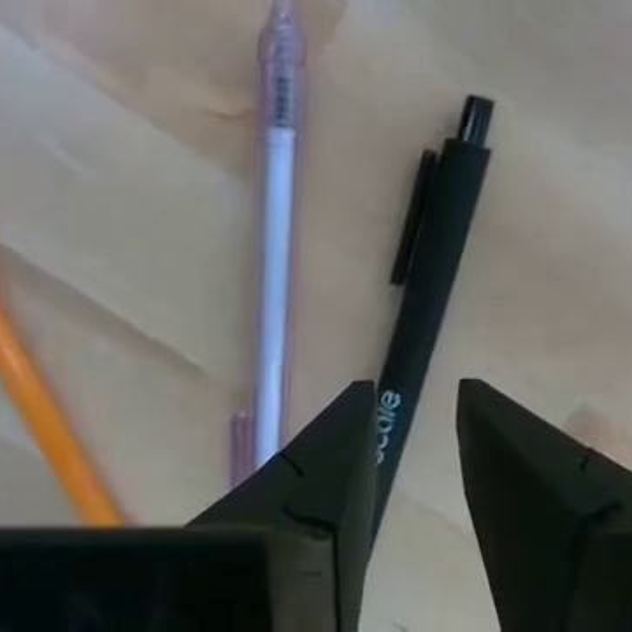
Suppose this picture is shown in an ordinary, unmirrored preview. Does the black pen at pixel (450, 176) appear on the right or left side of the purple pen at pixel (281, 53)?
right

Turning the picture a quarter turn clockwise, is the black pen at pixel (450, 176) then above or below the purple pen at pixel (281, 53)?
below

